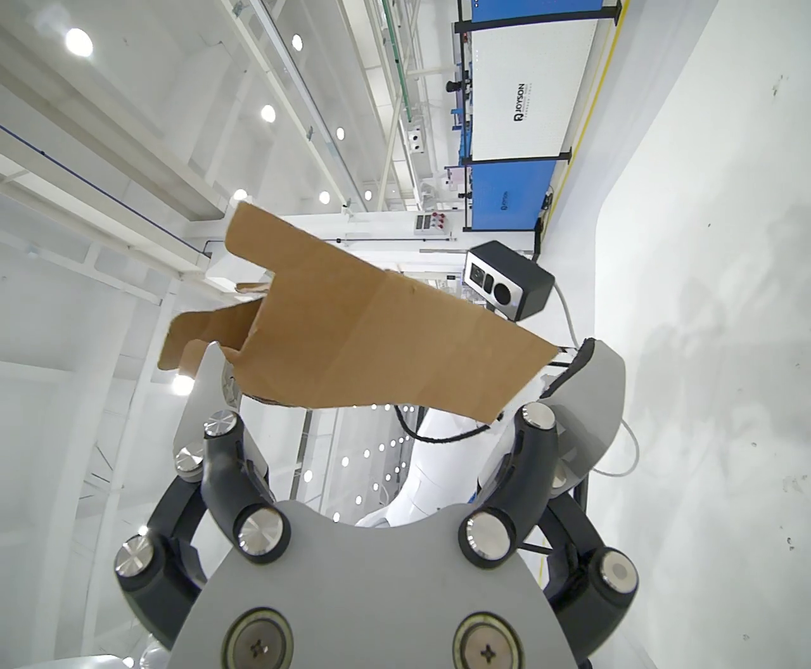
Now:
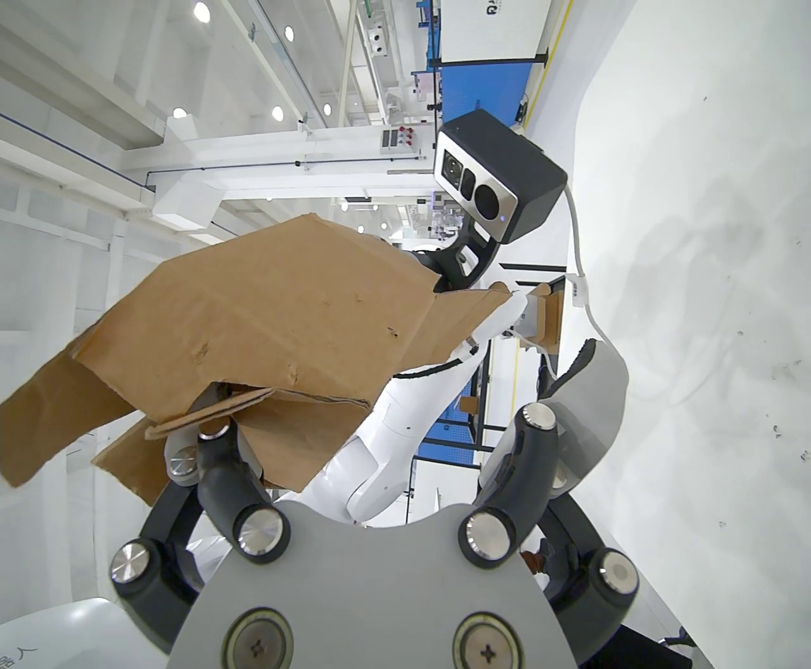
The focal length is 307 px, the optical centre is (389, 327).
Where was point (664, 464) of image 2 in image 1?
[683, 561]
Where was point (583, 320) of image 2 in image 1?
hidden
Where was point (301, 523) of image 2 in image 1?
on the gripper
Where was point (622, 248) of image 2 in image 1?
[635, 339]
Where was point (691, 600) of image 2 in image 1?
out of view
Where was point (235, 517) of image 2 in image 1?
on the gripper
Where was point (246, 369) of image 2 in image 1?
moved
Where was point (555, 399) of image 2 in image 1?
on the gripper
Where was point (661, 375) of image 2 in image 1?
[676, 468]
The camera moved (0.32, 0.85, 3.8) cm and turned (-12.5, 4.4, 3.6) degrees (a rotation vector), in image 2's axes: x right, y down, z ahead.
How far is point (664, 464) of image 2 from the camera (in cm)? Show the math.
In image 1: (683, 561)
Lens distortion: too large to triangulate
Depth: about 24.0 cm
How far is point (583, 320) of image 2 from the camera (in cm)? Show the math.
In image 1: hidden, so can't triangulate
Depth: about 41.6 cm
